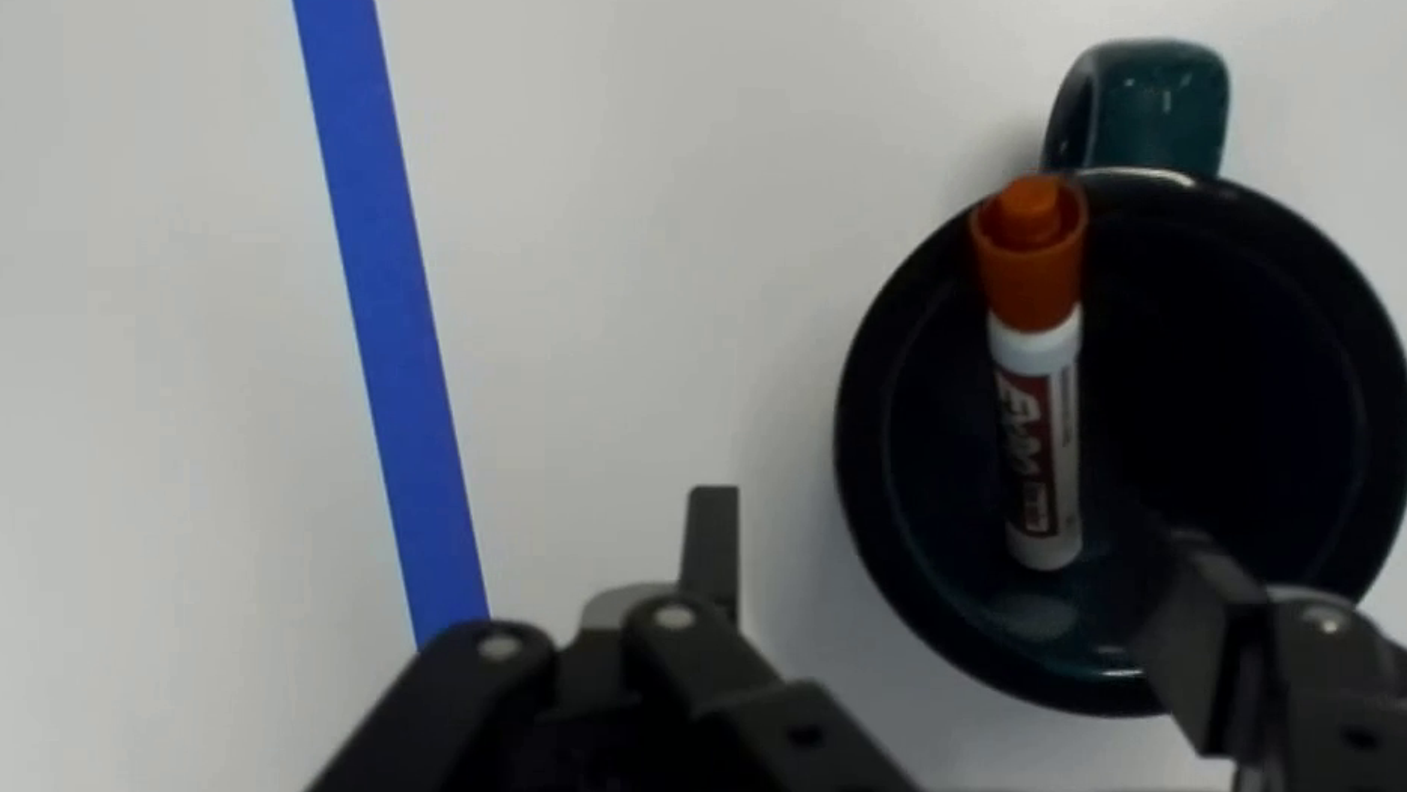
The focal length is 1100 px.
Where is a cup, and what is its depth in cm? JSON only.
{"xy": [1245, 368], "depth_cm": 22.2}
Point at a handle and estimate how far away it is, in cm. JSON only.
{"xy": [1138, 116], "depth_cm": 21.4}
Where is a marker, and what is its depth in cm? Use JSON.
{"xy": [1031, 222], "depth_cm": 18.6}
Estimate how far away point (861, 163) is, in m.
0.293
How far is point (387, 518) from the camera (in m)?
0.319
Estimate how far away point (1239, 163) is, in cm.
28.1
